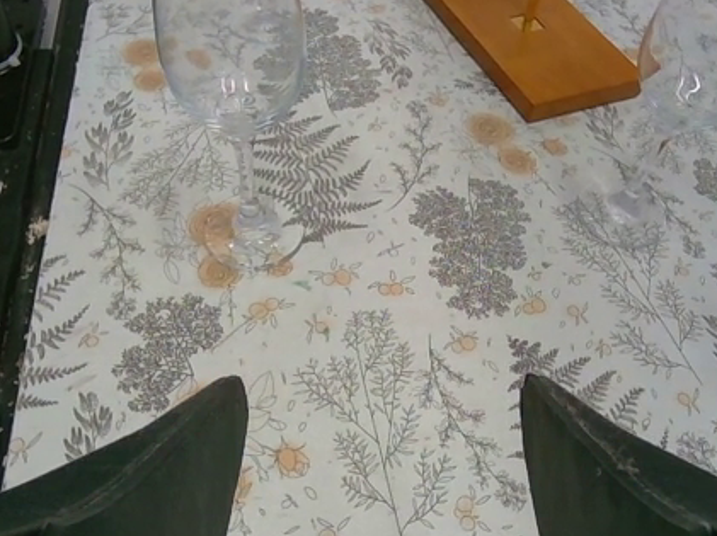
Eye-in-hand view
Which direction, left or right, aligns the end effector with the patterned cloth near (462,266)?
right
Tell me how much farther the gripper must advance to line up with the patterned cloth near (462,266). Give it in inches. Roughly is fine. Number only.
9
